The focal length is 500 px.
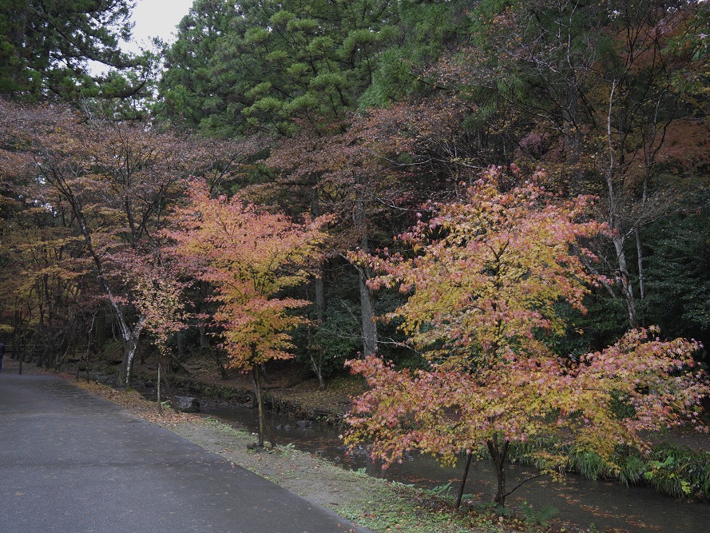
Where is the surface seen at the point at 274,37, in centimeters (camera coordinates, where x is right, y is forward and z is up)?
(-335, 2083, 954)

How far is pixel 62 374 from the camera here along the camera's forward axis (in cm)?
2293

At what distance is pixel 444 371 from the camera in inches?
245

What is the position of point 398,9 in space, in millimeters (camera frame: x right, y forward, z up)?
(1584, 18298, 9395)

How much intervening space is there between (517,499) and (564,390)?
4.09 m

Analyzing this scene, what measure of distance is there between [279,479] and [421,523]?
2.39m

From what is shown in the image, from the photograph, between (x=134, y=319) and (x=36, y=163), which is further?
(x=134, y=319)

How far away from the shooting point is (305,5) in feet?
65.8

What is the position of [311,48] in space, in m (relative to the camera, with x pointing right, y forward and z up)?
(-1.61, 18.36, 8.00)

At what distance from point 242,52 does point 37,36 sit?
24.9 ft

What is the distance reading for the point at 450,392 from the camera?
5.82m

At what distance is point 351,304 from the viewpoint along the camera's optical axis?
66.1 feet

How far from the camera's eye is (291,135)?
19.7 metres

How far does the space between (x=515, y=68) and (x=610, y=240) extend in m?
4.48

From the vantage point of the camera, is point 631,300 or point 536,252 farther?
point 631,300

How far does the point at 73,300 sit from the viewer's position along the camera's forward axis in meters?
23.2

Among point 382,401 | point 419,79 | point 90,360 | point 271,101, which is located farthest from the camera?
point 90,360

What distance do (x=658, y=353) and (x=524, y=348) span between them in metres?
1.46

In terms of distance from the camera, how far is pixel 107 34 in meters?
20.1

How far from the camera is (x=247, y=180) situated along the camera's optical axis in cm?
2151

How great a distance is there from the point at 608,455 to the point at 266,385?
633 inches

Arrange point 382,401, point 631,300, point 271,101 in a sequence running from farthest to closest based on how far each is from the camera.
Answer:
point 271,101 > point 631,300 > point 382,401

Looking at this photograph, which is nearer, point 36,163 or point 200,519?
point 200,519
